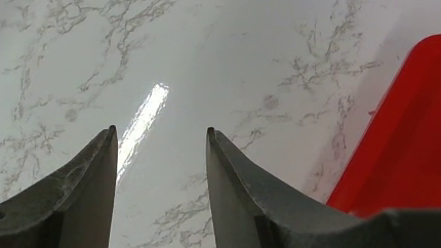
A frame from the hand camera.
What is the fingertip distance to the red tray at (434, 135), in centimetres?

27.3 cm

